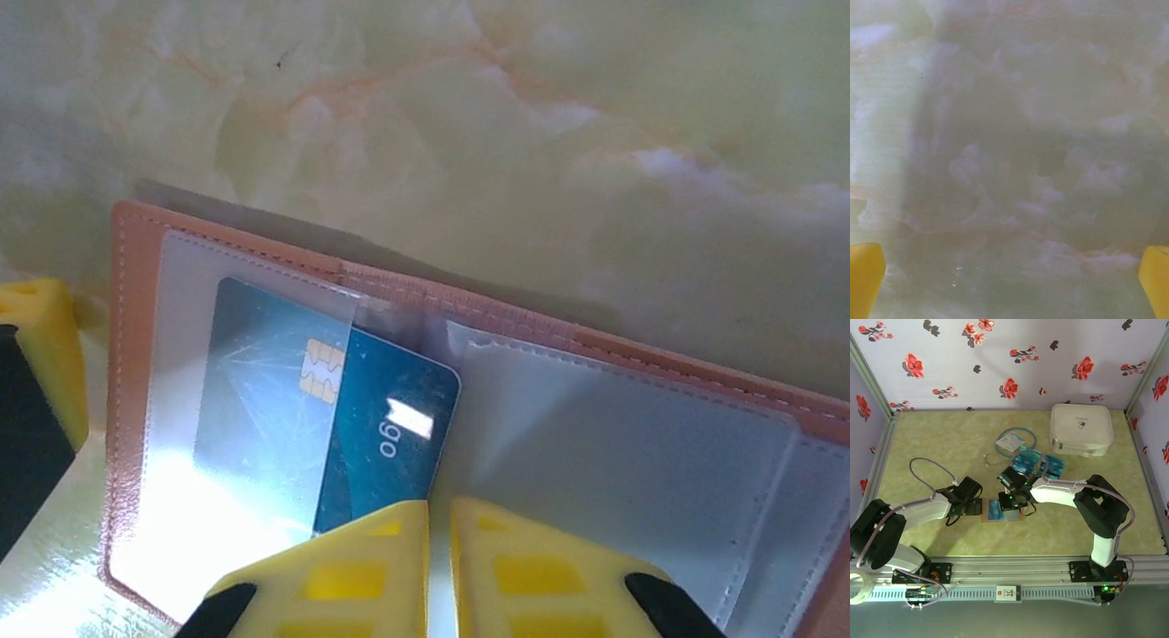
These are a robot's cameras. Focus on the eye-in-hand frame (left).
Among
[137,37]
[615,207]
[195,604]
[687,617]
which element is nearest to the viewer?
[687,617]

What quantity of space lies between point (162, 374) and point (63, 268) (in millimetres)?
42

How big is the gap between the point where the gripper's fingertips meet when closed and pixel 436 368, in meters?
0.028

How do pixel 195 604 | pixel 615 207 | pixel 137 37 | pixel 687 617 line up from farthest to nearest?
pixel 195 604 → pixel 137 37 → pixel 615 207 → pixel 687 617

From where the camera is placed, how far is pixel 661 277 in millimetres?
84

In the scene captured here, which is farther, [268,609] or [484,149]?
[484,149]

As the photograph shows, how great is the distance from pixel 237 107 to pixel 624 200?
0.258ft

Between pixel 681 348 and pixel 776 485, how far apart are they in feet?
0.084

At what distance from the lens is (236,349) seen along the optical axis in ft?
0.371

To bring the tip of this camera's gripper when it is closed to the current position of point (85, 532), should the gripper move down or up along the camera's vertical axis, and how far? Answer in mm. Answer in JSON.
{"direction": "down", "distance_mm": 25}

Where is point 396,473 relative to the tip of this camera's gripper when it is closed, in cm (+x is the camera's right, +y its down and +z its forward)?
(-0.8, -0.6, 1.0)

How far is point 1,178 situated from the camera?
13.5 cm

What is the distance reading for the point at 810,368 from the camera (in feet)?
0.258

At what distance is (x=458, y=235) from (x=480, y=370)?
25 millimetres

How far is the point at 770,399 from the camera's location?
79 mm

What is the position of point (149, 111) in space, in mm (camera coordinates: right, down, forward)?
(-62, -46, 114)

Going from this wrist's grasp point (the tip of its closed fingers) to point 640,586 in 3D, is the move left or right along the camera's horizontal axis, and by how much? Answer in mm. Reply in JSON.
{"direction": "right", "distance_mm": 23}

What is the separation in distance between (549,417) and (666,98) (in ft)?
0.181

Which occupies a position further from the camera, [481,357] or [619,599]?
[481,357]

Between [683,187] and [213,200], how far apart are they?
0.093m

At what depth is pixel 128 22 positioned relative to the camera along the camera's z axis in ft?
0.368

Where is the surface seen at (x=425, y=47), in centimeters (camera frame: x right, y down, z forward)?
(-0.1, -4.8, 9.1)

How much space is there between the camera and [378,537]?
0.075 m

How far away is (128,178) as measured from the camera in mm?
120

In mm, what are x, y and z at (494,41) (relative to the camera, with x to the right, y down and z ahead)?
(11, -47, 87)

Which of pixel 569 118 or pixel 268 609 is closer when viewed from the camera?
pixel 268 609

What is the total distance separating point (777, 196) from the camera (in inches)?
3.01
